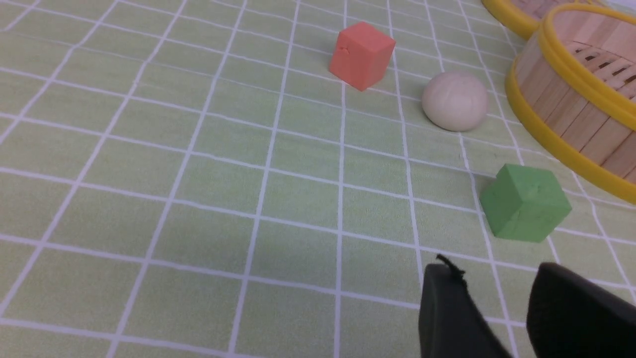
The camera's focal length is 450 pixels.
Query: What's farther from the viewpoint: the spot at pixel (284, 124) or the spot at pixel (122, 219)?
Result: the spot at pixel (284, 124)
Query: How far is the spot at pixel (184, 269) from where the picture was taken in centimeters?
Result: 21.6cm
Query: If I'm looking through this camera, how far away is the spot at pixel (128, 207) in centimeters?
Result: 23.2cm
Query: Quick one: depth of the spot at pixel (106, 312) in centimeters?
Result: 19.3cm
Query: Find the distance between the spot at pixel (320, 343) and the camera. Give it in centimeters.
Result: 20.7cm
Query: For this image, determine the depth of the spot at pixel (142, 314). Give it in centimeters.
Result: 19.6cm
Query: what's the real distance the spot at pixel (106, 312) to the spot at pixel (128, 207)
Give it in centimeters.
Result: 5.9cm
